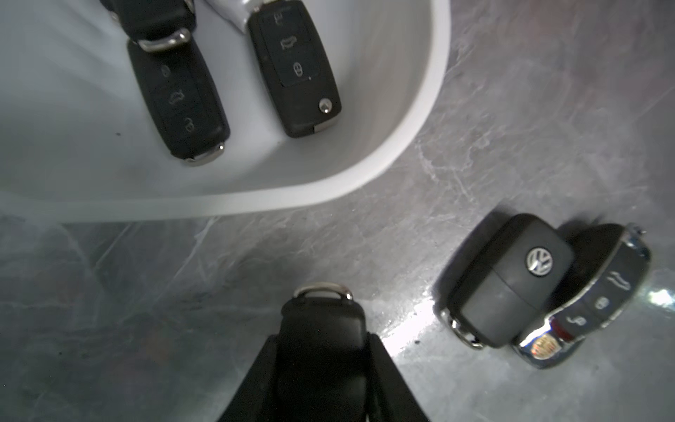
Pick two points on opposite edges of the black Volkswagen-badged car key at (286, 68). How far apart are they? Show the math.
Physical size ≈ 3.4 cm
Edge pixels: (263, 77), (326, 54)
Apparent size = √((326 - 263)² + (77 - 54)²) = 67 px
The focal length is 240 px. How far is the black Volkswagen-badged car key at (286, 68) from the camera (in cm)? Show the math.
Depth = focal length · physical size / apparent size = 240 · 3.4 / 67 = 12.2 cm
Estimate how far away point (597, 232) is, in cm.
12.1
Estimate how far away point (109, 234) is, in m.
0.134
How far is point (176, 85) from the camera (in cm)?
11.7
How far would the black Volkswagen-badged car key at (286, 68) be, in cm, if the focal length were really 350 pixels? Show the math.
Depth = focal length · physical size / apparent size = 350 · 3.4 / 67 = 17.8 cm
